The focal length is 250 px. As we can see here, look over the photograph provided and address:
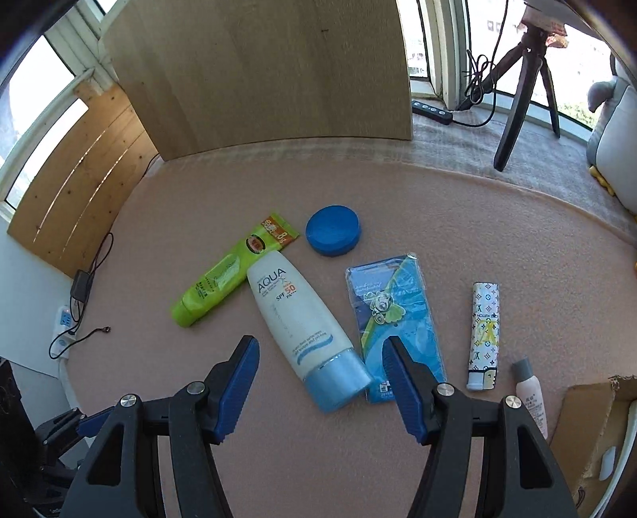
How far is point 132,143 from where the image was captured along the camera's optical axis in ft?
1.402

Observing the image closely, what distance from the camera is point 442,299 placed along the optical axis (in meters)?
0.176

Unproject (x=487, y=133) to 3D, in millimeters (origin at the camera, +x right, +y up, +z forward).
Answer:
(225, 192, 230)

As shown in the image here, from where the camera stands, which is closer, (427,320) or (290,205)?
(427,320)

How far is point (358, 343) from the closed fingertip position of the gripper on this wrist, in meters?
0.063

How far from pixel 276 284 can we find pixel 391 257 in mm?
96

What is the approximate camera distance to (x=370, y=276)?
7.64 inches

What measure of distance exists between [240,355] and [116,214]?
623 mm

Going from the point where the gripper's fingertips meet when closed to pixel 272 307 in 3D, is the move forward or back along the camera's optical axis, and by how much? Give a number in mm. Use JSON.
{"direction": "forward", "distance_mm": 59}

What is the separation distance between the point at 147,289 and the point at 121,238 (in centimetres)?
21.7

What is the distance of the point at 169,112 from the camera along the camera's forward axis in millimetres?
331

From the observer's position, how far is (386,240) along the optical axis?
8.32 inches

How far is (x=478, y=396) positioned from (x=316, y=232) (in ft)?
0.636

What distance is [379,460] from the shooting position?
140 mm

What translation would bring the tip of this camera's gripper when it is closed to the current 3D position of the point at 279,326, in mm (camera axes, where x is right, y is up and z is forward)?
(-31, 0, 51)

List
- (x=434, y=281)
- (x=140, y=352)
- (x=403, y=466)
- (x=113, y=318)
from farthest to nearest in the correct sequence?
(x=113, y=318)
(x=140, y=352)
(x=434, y=281)
(x=403, y=466)

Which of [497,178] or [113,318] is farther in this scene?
[113,318]

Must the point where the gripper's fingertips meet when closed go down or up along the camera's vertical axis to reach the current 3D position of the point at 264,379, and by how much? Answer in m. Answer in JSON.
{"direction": "down", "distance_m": 0.050}

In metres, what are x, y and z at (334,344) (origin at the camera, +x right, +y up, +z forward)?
(0.010, -0.046, 0.161)

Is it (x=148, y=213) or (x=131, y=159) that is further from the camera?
(x=131, y=159)

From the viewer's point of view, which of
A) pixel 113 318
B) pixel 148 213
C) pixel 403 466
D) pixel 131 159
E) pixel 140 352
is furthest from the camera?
pixel 131 159

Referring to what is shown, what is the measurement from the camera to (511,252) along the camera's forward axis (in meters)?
0.169

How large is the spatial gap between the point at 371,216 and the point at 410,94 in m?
0.158

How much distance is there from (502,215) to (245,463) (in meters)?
0.329

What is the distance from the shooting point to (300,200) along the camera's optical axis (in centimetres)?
26.2

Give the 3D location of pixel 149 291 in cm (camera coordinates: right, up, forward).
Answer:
(-24.0, -2.1, 28.6)

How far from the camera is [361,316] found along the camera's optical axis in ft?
0.604
